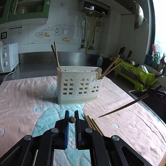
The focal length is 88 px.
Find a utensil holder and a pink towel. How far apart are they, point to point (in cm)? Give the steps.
Utensil holder: pixel (78, 88), depth ≈ 33.7 cm
Pink towel: pixel (17, 101), depth ≈ 33.2 cm
Offset across the image ≈ 27.3 cm
Depth offset = 33.7 - 33.2 = 0.5 cm
Distance = sqrt(offset across the image^2 + depth offset^2) = sqrt(27.3^2 + 0.5^2) = 27.3 cm
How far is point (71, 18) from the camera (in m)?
0.829
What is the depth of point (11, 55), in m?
0.591
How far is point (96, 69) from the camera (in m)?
0.389
